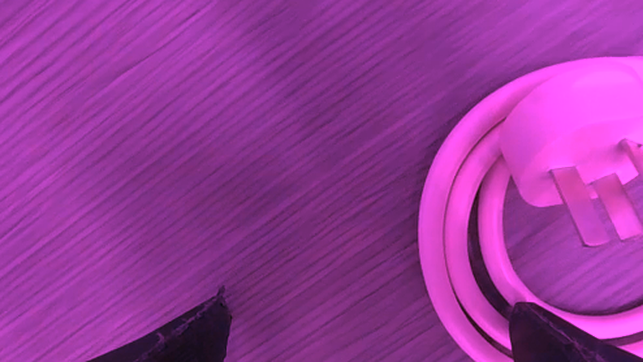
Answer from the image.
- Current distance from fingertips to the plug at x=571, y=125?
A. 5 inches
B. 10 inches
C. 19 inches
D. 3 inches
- D. 3 inches
